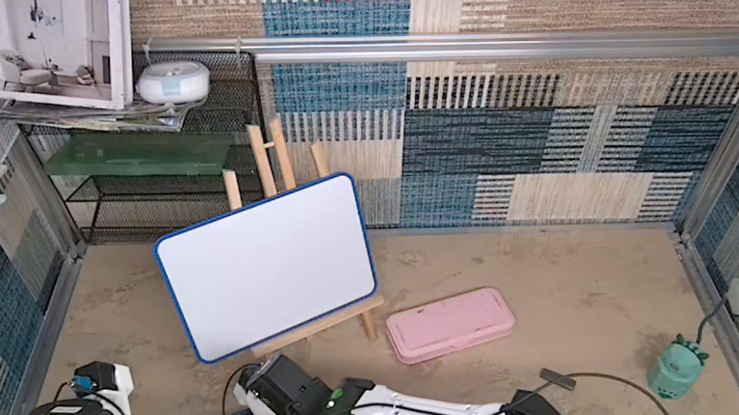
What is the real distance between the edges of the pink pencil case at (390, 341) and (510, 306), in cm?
21.4
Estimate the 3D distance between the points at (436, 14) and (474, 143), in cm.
25.2
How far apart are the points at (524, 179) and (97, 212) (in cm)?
78.2
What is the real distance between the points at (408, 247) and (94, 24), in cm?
64.1
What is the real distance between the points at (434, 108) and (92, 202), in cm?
63.6
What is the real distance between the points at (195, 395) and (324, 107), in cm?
51.3
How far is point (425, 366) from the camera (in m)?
1.043
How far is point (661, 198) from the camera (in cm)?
122.5
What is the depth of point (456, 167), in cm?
117.2
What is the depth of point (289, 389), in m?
0.759
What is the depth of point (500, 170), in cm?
117.5
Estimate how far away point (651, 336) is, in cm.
107.9
